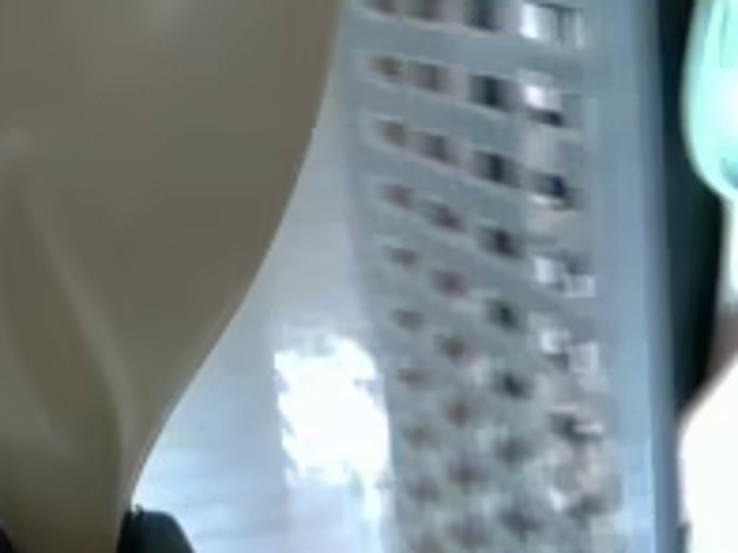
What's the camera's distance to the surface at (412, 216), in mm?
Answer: 277 millimetres.
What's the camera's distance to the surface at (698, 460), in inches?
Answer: 12 inches.
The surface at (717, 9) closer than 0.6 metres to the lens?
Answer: Yep.
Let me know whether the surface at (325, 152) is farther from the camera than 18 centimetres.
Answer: Yep.
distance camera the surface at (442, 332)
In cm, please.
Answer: 29 centimetres.
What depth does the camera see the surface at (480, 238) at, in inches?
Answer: 11 inches.
